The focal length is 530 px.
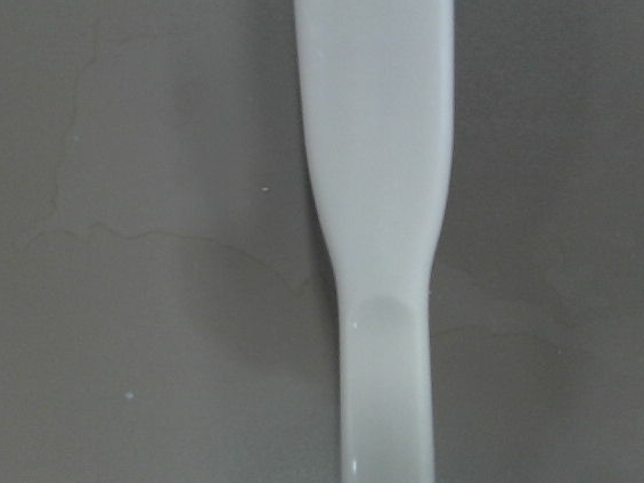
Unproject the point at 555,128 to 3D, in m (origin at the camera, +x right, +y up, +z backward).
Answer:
(0.084, 0.041, -0.187)

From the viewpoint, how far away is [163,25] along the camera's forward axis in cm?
19.6

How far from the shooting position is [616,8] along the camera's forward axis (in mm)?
178

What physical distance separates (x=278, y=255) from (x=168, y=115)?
0.07 meters

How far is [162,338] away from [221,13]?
5.05 inches

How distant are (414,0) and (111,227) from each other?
0.483 ft

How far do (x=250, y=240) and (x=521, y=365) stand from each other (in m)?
0.12

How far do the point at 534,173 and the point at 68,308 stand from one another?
0.19 metres

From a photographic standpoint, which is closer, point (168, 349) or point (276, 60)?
point (276, 60)

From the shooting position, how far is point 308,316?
207 millimetres

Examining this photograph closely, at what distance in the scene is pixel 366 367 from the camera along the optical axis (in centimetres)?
12.3

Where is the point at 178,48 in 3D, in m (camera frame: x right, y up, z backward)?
(-0.053, 0.071, -0.196)

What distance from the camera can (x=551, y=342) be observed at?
0.649 feet

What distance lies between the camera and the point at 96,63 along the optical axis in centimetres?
20.2

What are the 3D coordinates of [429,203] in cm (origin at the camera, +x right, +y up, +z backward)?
(2.6, 0.9, -12.9)

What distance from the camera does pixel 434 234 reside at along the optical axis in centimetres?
13.1

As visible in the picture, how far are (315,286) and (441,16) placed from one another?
0.363 feet

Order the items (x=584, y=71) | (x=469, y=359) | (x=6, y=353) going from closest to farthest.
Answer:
(x=584, y=71), (x=469, y=359), (x=6, y=353)

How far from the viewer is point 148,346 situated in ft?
0.72

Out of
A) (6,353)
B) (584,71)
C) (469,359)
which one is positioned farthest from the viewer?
(6,353)

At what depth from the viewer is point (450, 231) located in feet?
0.64

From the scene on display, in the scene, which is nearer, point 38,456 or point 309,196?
point 309,196

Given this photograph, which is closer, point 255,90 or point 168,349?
point 255,90
